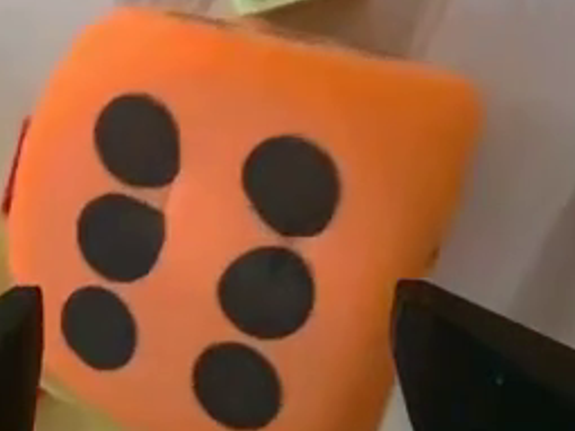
(1) What's the front-to-back distance from the point at x=269, y=116 to the point at x=316, y=23, relative to the camera? Use a full sentence.
Solution: The depth of the point at x=316, y=23 exceeds that of the point at x=269, y=116 by 7.2 cm.
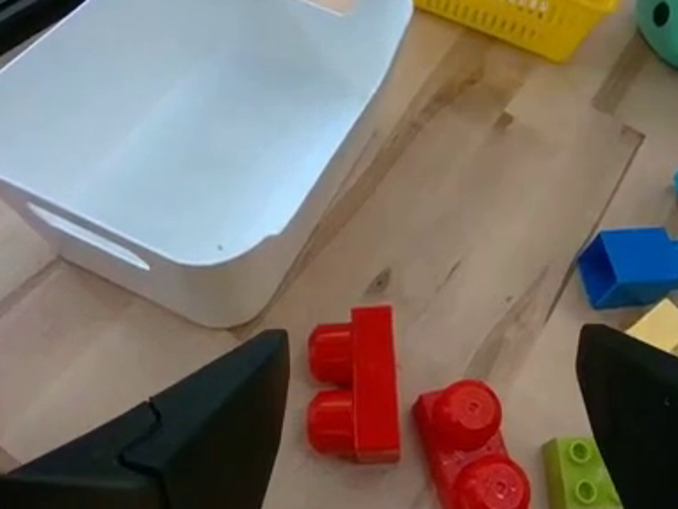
(2) What's the front-to-back distance from the point at x=258, y=472 to the point at x=340, y=113, relative to the camera? Use a full sentence.
Solution: The depth of the point at x=340, y=113 exceeds that of the point at x=258, y=472 by 26.7 cm.
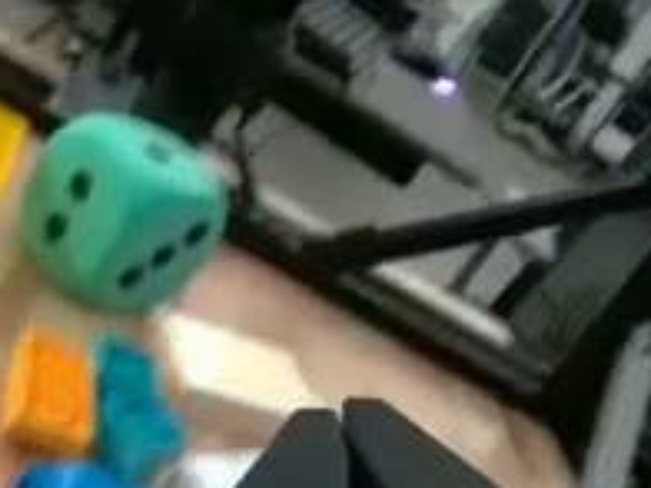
(3) What's the front-to-back distance from the point at x=283, y=386 to the point at x=579, y=220, relative to the camera? Use a full sentence.
Solution: The depth of the point at x=579, y=220 exceeds that of the point at x=283, y=386 by 21.7 cm.
